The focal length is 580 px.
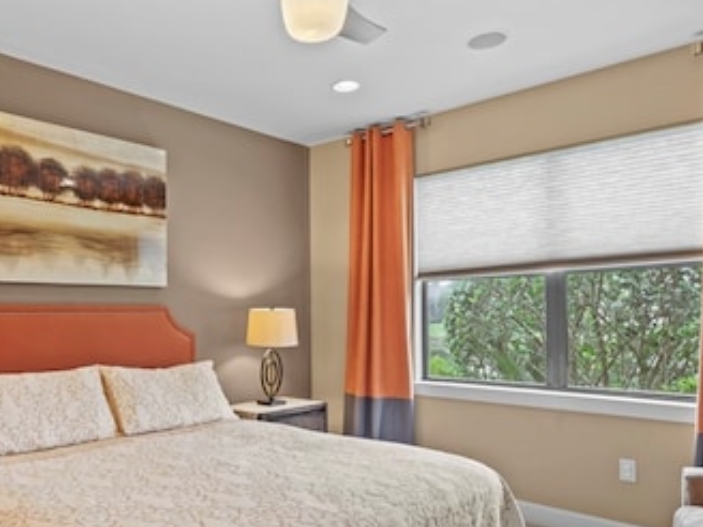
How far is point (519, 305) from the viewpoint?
4287mm

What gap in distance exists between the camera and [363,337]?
15.0ft

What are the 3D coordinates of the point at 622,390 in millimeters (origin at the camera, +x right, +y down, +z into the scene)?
(1571, 795, 3918)

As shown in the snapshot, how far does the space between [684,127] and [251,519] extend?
10.7 ft

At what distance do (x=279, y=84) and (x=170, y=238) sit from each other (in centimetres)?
122

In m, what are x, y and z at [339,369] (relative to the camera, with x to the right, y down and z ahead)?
(-0.14, 0.89, 4.84)

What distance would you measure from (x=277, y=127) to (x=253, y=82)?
3.11 ft

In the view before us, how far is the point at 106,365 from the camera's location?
10.6ft

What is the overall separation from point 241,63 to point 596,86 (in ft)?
7.01

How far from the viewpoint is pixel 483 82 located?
4059 millimetres

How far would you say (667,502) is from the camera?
361cm

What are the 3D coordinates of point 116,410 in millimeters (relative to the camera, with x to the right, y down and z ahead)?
(-1251, 781, 2863)

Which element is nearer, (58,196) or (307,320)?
(58,196)

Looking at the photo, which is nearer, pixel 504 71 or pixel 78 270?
pixel 78 270

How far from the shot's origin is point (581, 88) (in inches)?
159

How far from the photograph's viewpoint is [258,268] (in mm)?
4563

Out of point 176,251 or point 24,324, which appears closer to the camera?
point 24,324

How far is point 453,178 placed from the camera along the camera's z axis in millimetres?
4485

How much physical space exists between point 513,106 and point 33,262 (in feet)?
10.6

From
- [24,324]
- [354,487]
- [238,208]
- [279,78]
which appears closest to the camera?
[354,487]

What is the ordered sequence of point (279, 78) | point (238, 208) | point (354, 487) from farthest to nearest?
1. point (238, 208)
2. point (279, 78)
3. point (354, 487)

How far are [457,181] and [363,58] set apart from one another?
1.30 meters

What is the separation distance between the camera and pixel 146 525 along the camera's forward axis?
1.54 m
